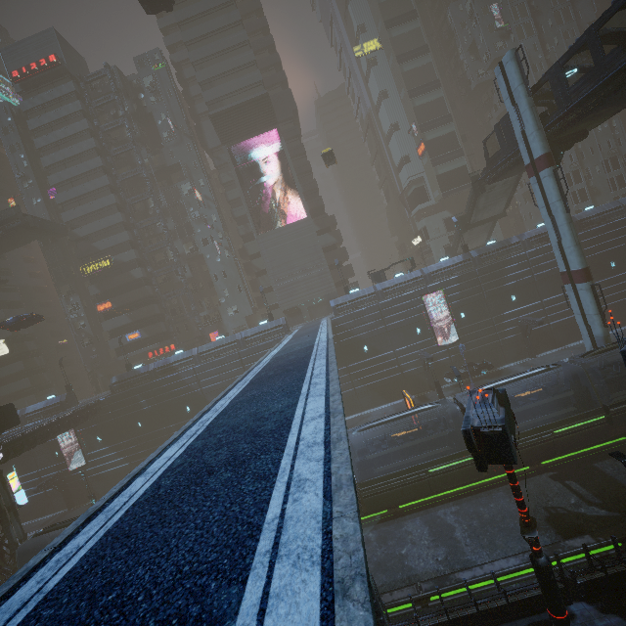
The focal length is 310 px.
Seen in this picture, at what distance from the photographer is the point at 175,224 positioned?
167ft

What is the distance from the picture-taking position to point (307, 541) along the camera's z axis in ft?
10.3

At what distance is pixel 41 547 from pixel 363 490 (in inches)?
942

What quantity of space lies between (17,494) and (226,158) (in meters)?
49.4

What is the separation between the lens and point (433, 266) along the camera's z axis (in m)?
37.8

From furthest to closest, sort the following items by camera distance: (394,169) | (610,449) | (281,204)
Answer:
(281,204) → (394,169) → (610,449)

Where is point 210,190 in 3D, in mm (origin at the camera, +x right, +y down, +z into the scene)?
(-16675, -20026, 51062)

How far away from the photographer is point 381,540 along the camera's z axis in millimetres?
19688

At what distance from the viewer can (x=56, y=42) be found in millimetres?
47562

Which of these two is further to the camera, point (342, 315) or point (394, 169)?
point (394, 169)

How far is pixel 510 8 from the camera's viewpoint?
4828 cm

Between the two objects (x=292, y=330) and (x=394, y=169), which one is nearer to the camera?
(x=292, y=330)

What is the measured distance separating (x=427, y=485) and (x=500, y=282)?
2625 cm

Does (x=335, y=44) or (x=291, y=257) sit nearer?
(x=291, y=257)

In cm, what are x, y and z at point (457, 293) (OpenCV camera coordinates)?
(1704, -225, 3697)

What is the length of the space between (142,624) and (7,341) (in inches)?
2714

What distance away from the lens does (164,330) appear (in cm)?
4922

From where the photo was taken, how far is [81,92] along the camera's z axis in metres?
49.2

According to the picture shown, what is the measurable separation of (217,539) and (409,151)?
208ft

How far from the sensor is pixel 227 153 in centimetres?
4856

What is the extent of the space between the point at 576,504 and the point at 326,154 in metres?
40.8

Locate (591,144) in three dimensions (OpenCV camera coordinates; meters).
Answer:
(43.81, -26.57, 49.28)

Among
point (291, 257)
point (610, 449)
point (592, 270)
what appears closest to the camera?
point (610, 449)
